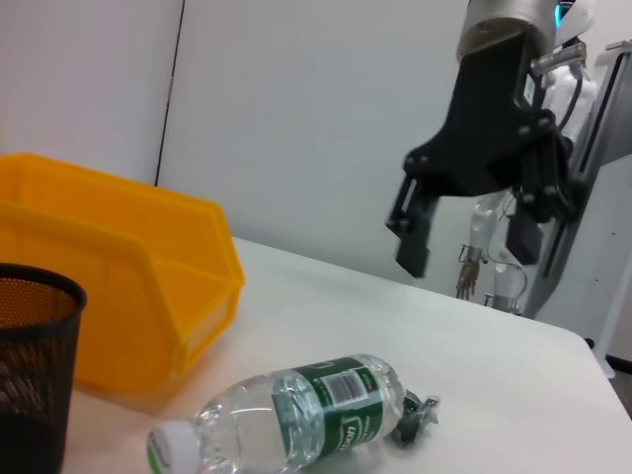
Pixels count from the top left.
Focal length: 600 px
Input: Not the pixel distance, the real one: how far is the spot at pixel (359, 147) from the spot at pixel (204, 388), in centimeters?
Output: It comes to 45.6 centimeters.
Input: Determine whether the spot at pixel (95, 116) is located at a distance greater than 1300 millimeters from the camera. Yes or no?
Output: no
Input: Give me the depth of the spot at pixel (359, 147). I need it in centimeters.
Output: 82.0 centimeters from the camera.
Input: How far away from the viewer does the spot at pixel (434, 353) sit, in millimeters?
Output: It's 622 millimeters away.
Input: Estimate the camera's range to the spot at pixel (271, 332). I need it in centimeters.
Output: Roughly 58.3 centimeters from the viewpoint.
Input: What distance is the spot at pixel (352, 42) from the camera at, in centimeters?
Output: 78.9 centimeters or so.
